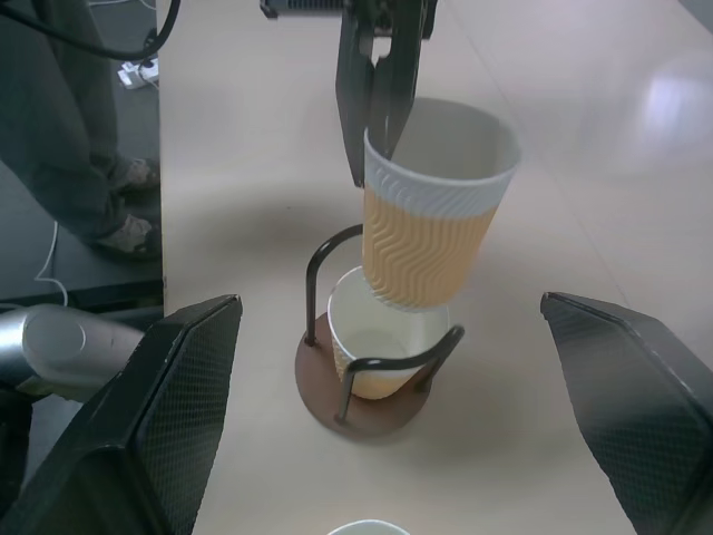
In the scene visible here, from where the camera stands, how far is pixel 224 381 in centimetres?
9.0

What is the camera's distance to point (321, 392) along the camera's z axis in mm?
320

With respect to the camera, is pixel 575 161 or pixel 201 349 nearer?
pixel 201 349

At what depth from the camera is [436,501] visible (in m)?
0.291

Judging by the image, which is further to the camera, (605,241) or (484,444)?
(605,241)

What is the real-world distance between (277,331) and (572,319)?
27.4 centimetres

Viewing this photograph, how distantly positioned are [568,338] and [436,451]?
0.243 metres

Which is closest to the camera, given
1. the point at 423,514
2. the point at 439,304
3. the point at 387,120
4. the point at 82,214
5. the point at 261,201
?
the point at 387,120

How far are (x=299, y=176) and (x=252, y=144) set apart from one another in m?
0.063

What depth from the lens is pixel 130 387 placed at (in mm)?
63

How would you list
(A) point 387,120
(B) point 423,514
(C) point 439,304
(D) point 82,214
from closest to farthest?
(A) point 387,120, (C) point 439,304, (B) point 423,514, (D) point 82,214

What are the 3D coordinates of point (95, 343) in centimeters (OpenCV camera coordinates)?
(-23.4, 7.0, 39.9)

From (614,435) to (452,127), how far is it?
0.146 meters

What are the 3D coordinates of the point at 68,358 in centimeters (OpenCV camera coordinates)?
(-24.3, 7.8, 37.4)

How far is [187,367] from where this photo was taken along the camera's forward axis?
0.071 metres

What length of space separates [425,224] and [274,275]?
8.33 inches

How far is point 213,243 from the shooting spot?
37.8cm

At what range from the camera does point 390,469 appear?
0.982 ft

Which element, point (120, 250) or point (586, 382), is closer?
point (586, 382)

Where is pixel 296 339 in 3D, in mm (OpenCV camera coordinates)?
(-41, 56, 339)

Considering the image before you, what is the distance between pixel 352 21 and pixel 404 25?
0.021 metres

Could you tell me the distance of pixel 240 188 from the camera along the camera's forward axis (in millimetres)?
408

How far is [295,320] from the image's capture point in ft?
1.139
